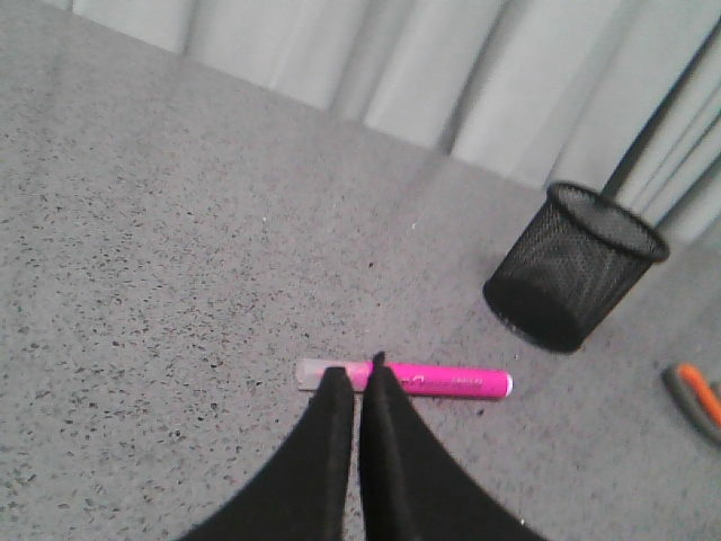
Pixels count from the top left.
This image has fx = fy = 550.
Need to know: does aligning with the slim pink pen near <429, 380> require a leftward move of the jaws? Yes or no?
No
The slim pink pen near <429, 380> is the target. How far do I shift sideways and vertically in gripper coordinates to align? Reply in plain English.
Aligning the claw with the slim pink pen near <429, 380> in gripper coordinates takes 40mm right and 102mm down.
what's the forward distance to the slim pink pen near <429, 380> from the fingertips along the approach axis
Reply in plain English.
The gripper's remaining advance to be level with the slim pink pen near <429, 380> is 161mm.
